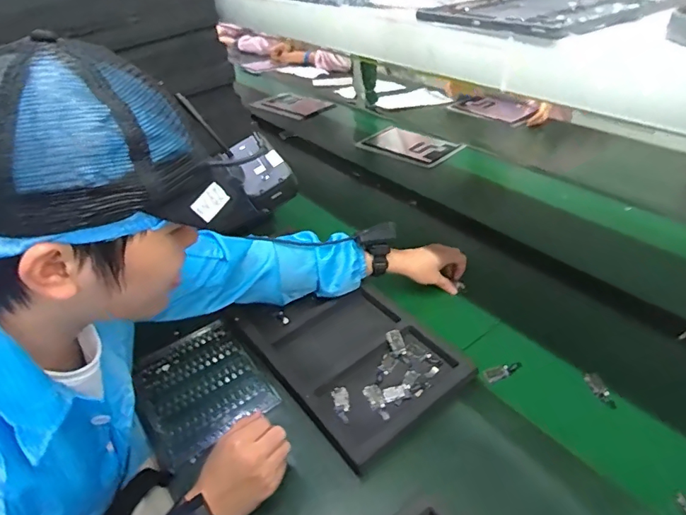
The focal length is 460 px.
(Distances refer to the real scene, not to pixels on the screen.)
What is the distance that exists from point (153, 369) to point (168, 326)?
84 mm

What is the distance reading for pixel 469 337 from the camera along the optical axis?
0.770 m

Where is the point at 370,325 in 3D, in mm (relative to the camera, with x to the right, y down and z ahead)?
(44, 106, 722)

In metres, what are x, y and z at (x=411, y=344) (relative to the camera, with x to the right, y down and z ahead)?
(0.106, 0.134, 0.711)

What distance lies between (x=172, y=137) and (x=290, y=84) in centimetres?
178.3

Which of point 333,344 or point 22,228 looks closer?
point 22,228

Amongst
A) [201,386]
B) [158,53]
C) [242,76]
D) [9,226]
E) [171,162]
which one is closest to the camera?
[9,226]

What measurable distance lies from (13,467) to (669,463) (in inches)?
26.78

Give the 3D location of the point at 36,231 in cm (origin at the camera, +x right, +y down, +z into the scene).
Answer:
(-21.2, -1.8, 31.8)

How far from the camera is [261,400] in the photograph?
67.6cm

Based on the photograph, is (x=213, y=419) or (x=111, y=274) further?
(x=213, y=419)

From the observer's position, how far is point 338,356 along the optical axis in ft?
2.260

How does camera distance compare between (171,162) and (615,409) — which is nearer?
(171,162)

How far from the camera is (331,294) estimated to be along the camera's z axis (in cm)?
75.4

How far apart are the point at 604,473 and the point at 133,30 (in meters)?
0.941

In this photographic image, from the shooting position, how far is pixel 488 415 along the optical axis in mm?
628

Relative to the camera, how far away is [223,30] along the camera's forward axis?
2.574 meters

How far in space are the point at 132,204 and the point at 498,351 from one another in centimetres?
60.0

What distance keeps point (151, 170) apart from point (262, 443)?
343mm

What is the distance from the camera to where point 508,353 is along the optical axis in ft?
2.407

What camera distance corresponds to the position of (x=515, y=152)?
1.547m

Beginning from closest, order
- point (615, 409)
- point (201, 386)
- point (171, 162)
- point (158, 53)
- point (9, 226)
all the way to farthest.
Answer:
point (9, 226), point (171, 162), point (615, 409), point (201, 386), point (158, 53)

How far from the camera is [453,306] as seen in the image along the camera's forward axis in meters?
0.818
